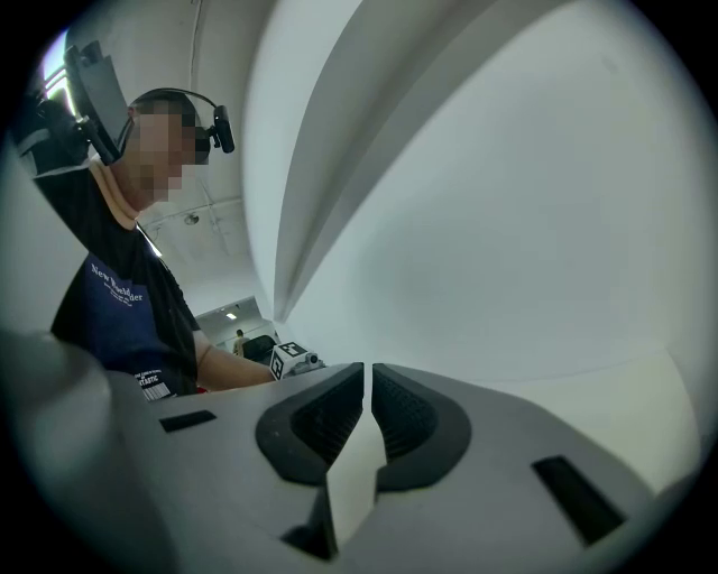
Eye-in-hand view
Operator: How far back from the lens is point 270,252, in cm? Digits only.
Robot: 90.8
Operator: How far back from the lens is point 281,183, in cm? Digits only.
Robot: 46.3
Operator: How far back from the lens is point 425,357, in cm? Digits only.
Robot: 45.2
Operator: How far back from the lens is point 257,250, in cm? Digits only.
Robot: 160.1
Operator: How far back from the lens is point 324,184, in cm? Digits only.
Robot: 51.7
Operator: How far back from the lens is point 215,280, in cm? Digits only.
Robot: 271.9
